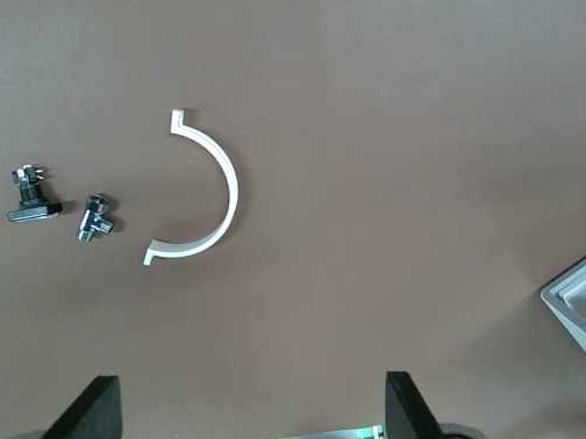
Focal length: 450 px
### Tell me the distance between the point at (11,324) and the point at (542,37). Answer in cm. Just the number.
74.5

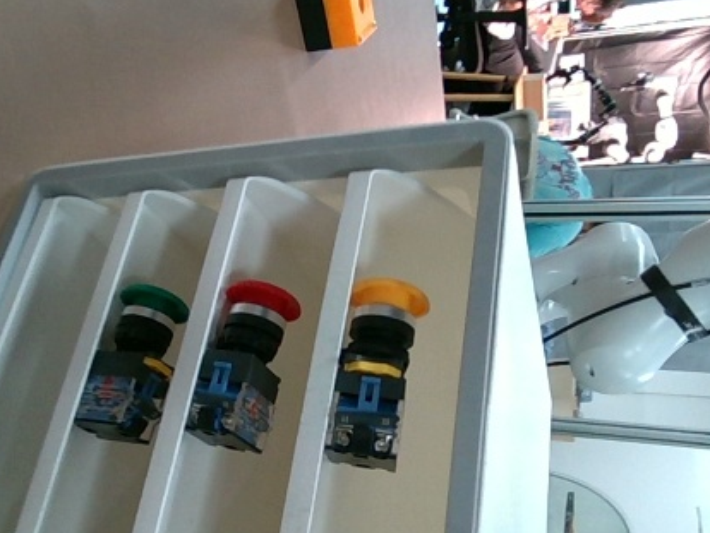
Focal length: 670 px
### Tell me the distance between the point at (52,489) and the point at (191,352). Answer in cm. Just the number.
9.5

